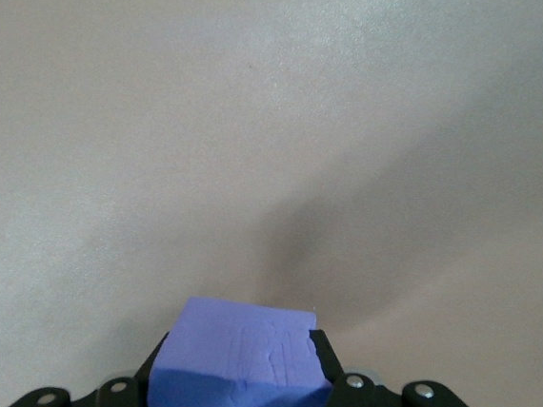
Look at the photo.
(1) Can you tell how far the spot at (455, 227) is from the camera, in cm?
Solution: Its depth is about 23 cm.
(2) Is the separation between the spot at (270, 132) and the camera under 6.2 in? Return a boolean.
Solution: false
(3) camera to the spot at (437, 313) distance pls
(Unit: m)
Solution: Estimated at 0.24 m.
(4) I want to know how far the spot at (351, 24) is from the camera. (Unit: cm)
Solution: 21 cm, roughly.
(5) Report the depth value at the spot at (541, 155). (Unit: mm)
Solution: 226 mm, roughly.
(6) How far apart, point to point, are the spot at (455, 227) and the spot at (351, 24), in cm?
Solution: 14 cm
